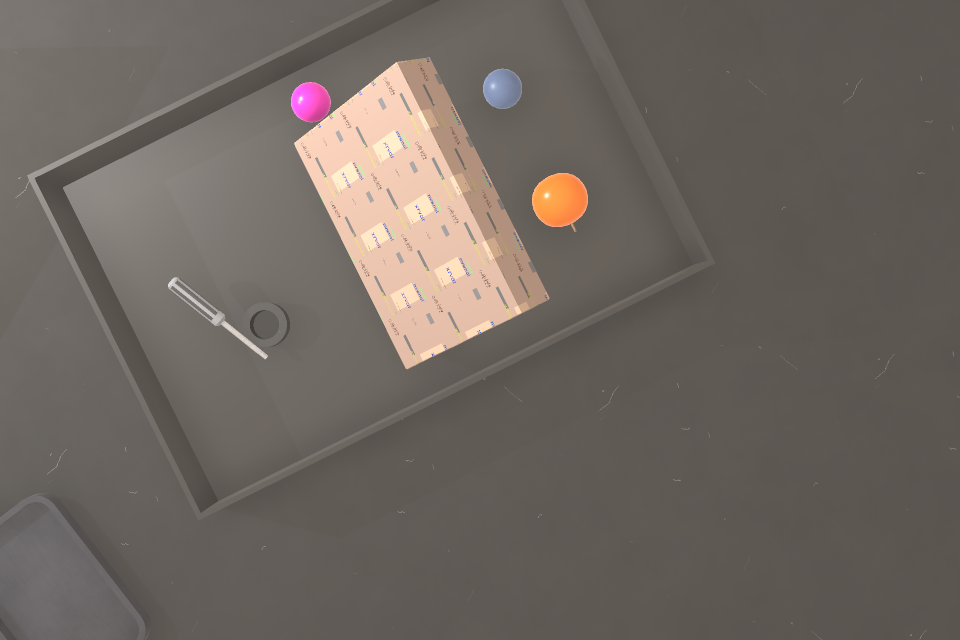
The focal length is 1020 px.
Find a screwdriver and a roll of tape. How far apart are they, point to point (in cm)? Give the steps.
Screwdriver: at (207, 310), depth ≈ 109.5 cm
Roll of tape: at (250, 324), depth ≈ 111.8 cm
Gap in the image plane ≈ 4.4 cm
Depth gap = 111.8 - 109.5 = 2.3 cm
Straight-line distance = √(gap in the image plane² + depth gap²) = √(4.4² + 2.3²) = 5.0 cm
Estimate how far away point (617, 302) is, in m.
1.132
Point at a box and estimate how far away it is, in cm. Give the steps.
Pixel: (419, 213)
Opposite edges: (358, 92), (478, 334)
Apparent span = √((478 - 358)² + (334 - 92)²) = 270 px
Actual span ≈ 27.0 cm
Depth = focal length × actual span / apparent span = 1020 × 27.0 / 270 = 102.0 cm
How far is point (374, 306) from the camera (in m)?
1.134
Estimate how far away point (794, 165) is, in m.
1.139
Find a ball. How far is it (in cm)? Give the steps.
Pixel: (310, 102)
Opposite edges: (291, 102), (330, 102)
Apparent span = 330 - 291 = 39 px
Actual span ≈ 4.1 cm
Depth = focal length × actual span / apparent span = 1020 × 4.1 / 39 = 107.2 cm
